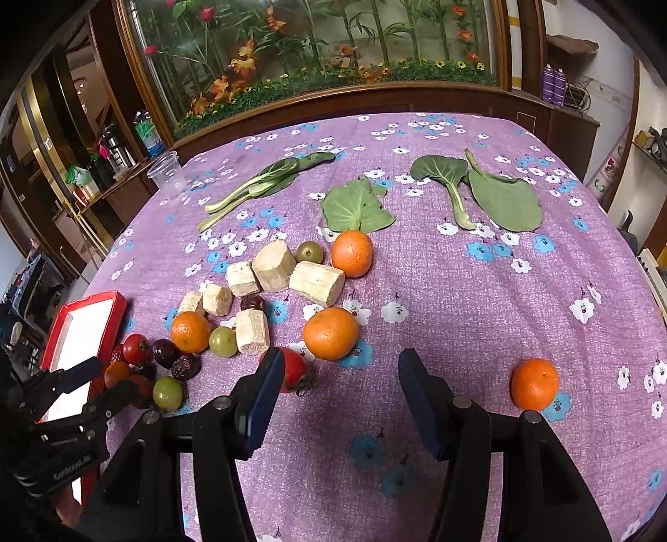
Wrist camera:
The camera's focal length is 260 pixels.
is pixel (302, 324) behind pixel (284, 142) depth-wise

No.

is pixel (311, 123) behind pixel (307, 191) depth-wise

Yes.

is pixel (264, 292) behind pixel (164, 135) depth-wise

No.

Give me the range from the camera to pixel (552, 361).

13.1 cm.

